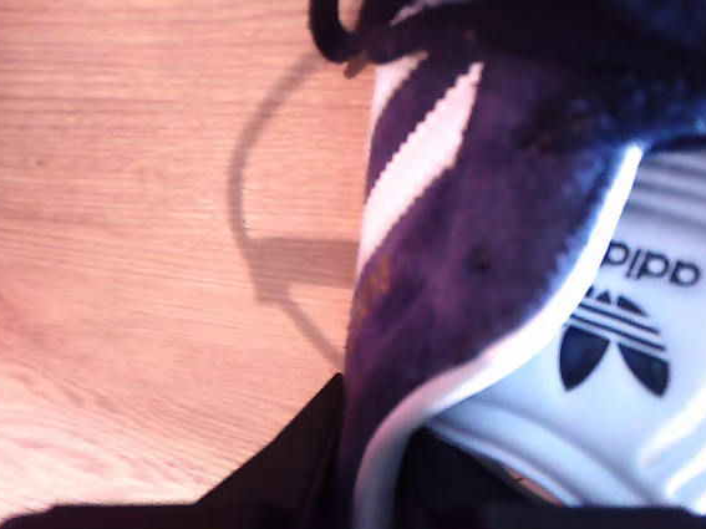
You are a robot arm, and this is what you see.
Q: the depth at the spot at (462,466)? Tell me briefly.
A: That's 3.4 in.
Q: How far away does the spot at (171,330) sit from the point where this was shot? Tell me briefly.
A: I'd estimate 6.5 in.
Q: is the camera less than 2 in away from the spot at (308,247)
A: no
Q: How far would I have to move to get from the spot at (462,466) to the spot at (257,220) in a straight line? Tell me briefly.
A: Around 3.5 in, point to point.
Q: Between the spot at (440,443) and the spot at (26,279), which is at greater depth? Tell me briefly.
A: The spot at (26,279), it's more distant.
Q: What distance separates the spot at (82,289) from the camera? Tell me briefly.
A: 6.5 in.
